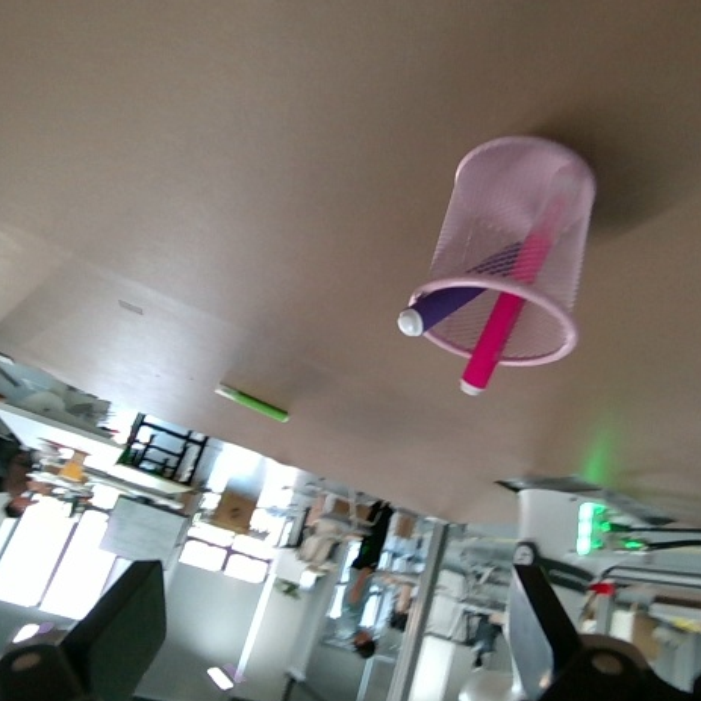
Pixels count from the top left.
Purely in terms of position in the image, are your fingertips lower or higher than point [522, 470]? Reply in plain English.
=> In the image, the fingertips appear lower than point [522, 470].
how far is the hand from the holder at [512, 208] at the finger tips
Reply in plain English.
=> Distance is 0.212 m.
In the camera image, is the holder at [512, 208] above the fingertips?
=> Yes.
